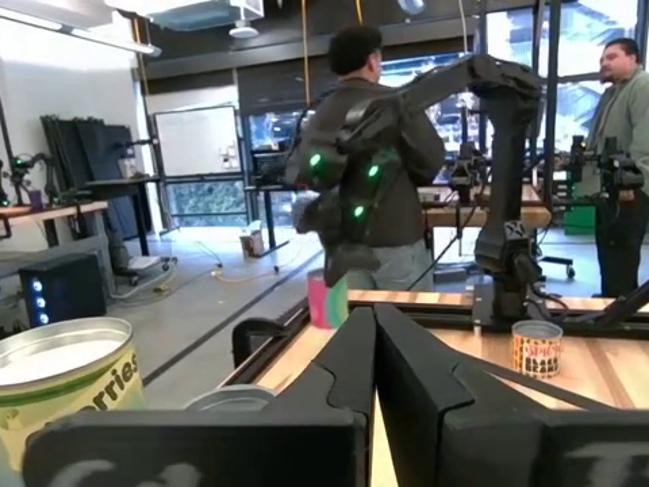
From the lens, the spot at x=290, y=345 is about 72.0 cm away.
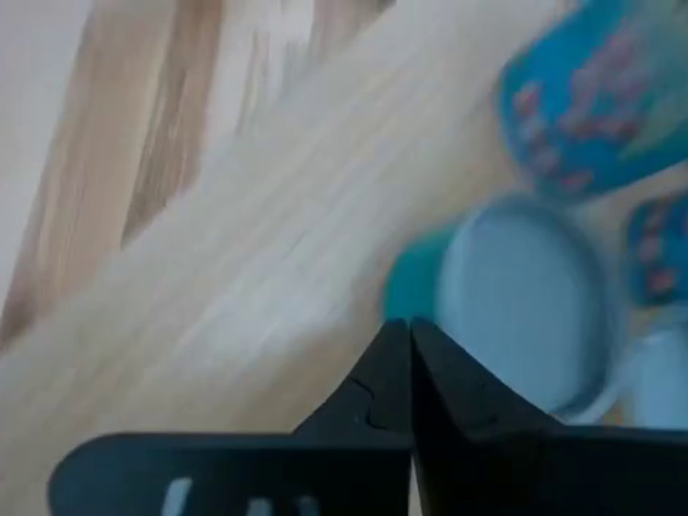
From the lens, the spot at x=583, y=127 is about 14.2 cm away.
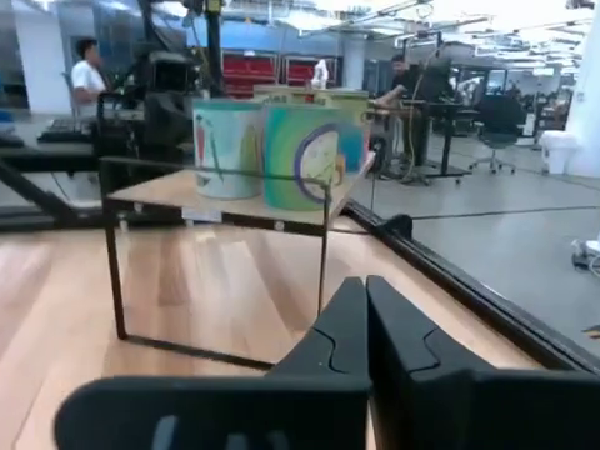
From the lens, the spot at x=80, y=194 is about 103.6 cm away.
